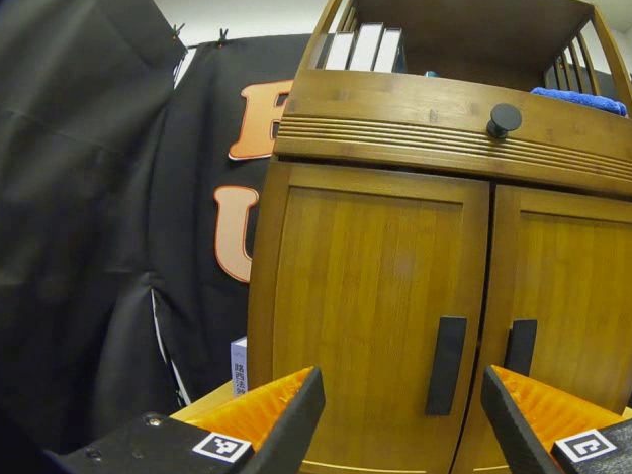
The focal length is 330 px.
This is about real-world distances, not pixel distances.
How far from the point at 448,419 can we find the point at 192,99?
4.048 feet

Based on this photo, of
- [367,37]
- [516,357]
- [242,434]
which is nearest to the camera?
[242,434]

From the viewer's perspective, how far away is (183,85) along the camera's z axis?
3.380ft

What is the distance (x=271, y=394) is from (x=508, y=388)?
0.348 ft

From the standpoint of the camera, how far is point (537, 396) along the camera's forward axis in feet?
0.32

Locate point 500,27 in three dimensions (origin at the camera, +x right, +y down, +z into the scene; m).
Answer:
(0.424, -0.608, 0.555)

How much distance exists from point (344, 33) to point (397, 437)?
760 millimetres

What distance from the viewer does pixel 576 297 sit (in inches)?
11.66

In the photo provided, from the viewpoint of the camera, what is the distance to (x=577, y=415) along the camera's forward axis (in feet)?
0.23

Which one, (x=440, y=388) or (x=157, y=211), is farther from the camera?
(x=157, y=211)

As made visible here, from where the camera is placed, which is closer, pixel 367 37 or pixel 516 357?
pixel 516 357

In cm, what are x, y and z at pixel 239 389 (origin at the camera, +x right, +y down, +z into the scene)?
(-18.1, 35.5, 59.7)

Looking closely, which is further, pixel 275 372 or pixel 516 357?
pixel 275 372

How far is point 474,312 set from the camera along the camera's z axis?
0.33 meters

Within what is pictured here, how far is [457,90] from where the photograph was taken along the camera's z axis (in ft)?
1.16

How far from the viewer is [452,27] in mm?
615

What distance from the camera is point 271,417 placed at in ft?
0.36

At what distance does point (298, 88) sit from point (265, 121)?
590 mm

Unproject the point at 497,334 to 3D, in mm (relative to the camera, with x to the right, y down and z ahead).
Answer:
(205, 137, 324)

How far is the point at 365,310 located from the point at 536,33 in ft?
2.80

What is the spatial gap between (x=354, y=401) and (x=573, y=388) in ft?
0.97

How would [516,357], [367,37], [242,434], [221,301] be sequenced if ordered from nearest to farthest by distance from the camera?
[242,434] → [516,357] → [367,37] → [221,301]

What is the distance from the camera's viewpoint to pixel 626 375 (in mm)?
263
